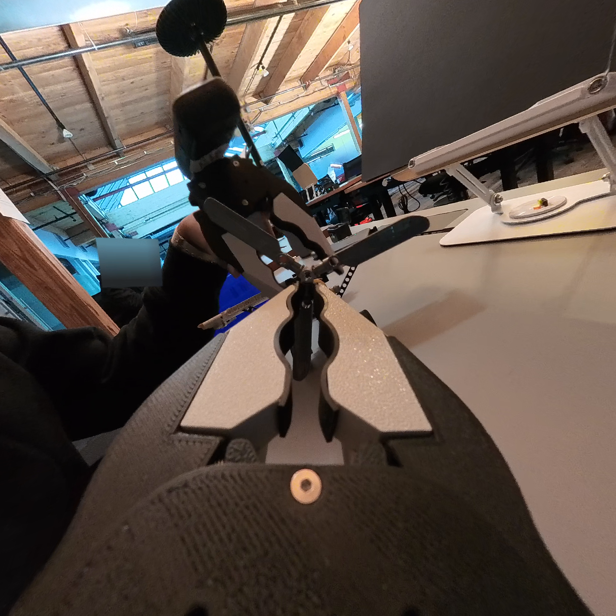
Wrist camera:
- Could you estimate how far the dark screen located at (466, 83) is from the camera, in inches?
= 12.2
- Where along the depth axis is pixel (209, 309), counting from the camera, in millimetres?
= 366
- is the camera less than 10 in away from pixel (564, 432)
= yep
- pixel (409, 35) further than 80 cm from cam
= nope
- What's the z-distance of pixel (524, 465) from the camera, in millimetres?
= 140
